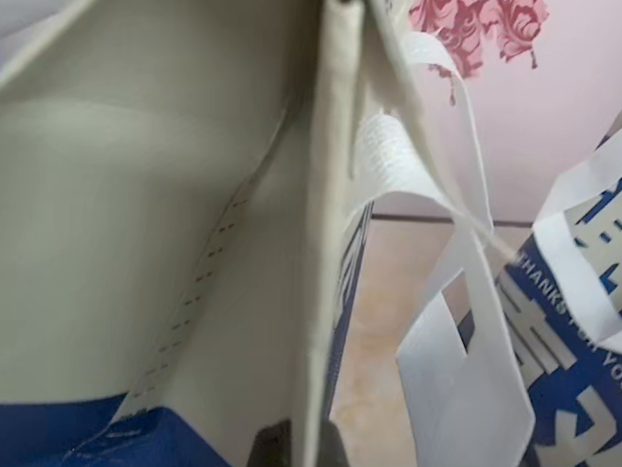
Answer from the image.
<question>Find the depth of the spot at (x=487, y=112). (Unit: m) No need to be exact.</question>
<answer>0.62 m.</answer>
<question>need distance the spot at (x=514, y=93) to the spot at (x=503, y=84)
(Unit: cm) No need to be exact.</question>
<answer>2 cm.</answer>
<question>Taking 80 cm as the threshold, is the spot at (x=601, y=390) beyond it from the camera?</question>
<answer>Nope.</answer>
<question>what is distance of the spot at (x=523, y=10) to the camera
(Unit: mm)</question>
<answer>565 mm.</answer>
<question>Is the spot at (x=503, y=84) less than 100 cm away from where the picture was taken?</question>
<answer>Yep.</answer>
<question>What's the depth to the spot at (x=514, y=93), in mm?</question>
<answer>620 mm.</answer>
